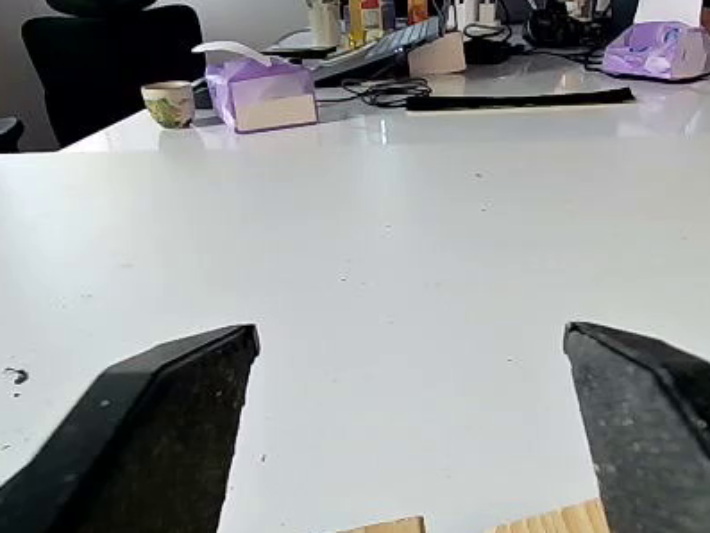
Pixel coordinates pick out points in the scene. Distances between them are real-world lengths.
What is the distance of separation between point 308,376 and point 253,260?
0.13 m

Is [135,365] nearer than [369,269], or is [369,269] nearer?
[135,365]

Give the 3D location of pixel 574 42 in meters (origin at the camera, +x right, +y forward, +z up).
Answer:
(0.423, 1.046, 0.429)

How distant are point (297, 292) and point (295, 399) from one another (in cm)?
8.9

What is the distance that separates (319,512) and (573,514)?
0.263 ft

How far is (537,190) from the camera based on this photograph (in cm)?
42.1

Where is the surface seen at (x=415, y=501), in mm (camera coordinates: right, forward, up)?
(20, 175, -78)

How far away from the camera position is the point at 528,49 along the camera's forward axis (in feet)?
3.50

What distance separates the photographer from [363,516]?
17.2 cm

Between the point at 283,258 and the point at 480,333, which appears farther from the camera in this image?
the point at 283,258

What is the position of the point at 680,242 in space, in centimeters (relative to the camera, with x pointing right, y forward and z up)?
(20.2, 32.6, 1.5)

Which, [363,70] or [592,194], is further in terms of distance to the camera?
[363,70]

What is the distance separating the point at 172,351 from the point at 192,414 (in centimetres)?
1.1

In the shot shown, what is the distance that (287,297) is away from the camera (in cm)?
29.9

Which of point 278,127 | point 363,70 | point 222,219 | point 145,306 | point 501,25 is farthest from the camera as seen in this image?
point 501,25

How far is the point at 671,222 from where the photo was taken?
0.35m

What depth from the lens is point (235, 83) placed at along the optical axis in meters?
0.60

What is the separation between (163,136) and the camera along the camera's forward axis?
64.5cm

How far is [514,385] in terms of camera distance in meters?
0.22

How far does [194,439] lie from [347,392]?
0.15 metres

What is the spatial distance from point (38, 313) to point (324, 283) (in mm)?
152

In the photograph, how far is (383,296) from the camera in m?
0.29

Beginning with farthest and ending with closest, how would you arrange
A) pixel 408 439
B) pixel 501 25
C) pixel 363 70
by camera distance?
1. pixel 501 25
2. pixel 363 70
3. pixel 408 439
